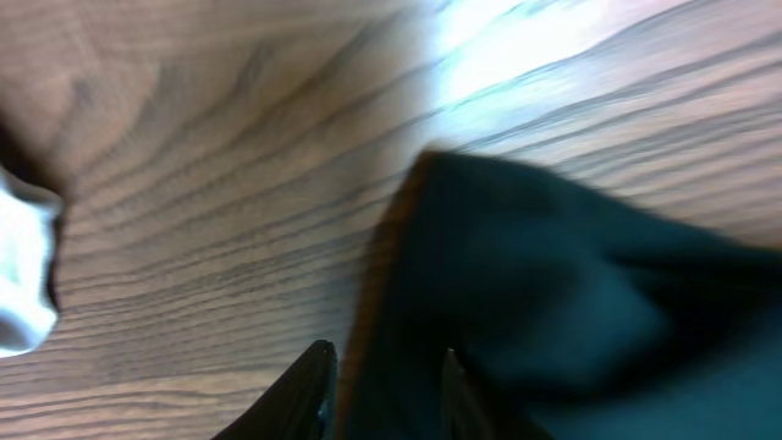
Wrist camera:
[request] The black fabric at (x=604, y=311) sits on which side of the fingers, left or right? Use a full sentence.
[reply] To center on the black fabric at (x=604, y=311), the arm must translate right.
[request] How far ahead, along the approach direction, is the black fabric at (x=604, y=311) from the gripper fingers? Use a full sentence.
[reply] The along-axis distance from the fingertips to the black fabric at (x=604, y=311) works out to 0.053 m.
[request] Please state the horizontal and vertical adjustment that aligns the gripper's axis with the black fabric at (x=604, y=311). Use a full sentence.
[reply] To line the gripper up with the black fabric at (x=604, y=311) in its own frame, it should move 0.084 m to the right and 0.028 m down.
